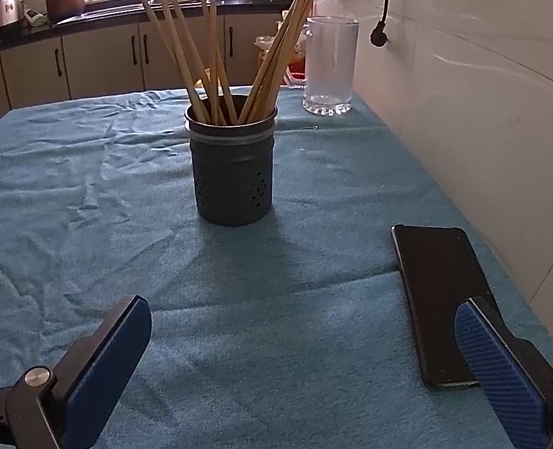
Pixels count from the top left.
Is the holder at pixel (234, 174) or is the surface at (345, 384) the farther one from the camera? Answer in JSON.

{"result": "holder at pixel (234, 174)"}

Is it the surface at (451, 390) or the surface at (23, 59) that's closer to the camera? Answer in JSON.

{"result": "surface at (451, 390)"}

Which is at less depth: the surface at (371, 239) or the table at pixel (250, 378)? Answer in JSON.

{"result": "table at pixel (250, 378)"}

